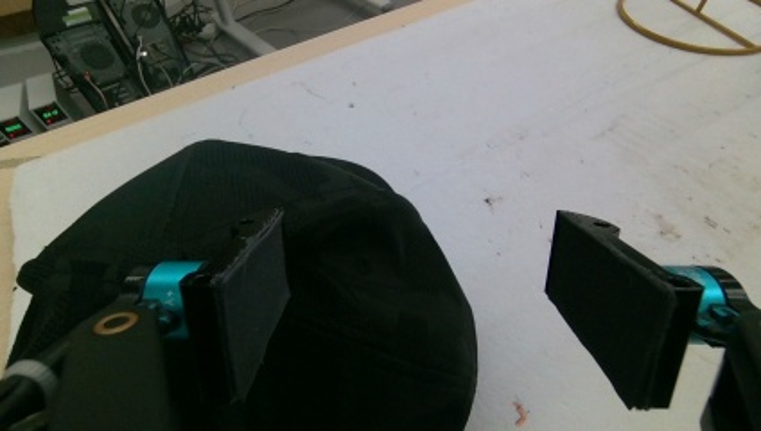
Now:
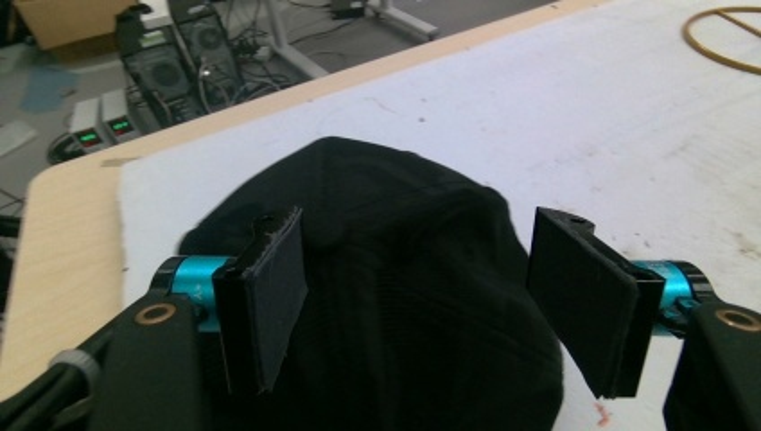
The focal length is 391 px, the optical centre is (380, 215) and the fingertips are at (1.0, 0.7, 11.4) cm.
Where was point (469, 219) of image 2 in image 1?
[359, 229]
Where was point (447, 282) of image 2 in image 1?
[333, 301]
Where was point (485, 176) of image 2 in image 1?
[414, 165]
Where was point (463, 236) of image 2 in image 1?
[355, 247]
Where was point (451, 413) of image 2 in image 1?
out of view
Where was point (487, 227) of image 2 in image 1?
[384, 234]
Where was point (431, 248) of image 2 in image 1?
[309, 267]
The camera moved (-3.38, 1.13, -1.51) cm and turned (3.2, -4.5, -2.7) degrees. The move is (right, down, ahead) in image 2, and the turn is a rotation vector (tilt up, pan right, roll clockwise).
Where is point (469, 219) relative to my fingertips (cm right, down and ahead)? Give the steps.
In image 1: (359, 229)
Lens distortion: small
Corrected for the turn = (359, 229) rotated by (-3.2, 4.5, 2.7) degrees = (389, 251)
Shift in x = 389 - 469 = -80 px
Pixels from centre = 389 - 380 = 9 px
Depth = (focal length × move right - pixels from centre × move ahead) / shift = (391 × (-3.38) - 9 × (-1.51)) / (-80) = (-1321.58 - (-13.59)) / (-80) = -1307.99 / (-80) = 16.3 cm
Right of the camera = (x - centre x) × depth / focal length = (469 - 380) × 16.3 / 391 = 3.7 cm
Down from the camera = (y - centre y) × depth / focal length = (219 - 215) × 16.3 / 391 = 0.2 cm
Offset = (right, down, depth) - fingertips = (3.7, 0.2, 16.3) - (1.0, 0.7, 11.4) = (2.7, -0.5, 4.9) cm
Between the fingers? no
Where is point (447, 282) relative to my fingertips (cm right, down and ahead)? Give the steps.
In image 1: (333, 301)
Lens distortion: small
Corrected for the turn = (333, 301) rotated by (-3.2, 4.5, 2.7) degrees = (359, 322)
Shift in x = 359 - 447 = -88 px
Pixels from centre = 359 - 380 = -21 px
Depth = (focal length × move right - pixels from centre × move ahead) / shift = (391 × (-3.38) - (-21) × (-1.51)) / (-88) = (-1321.58 - 31.71) / (-88) = -1353.29 / (-88) = 15.4 cm
Right of the camera = (x - centre x) × depth / focal length = (447 - 380) × 15.4 / 391 = 2.6 cm
Down from the camera = (y - centre y) × depth / focal length = (282 - 215) × 15.4 / 391 = 2.6 cm
Offset = (right, down, depth) - fingertips = (2.6, 2.6, 15.4) - (1.0, 0.7, 11.4) = (1.6, 1.9, 4.0) cm
Between the fingers? no
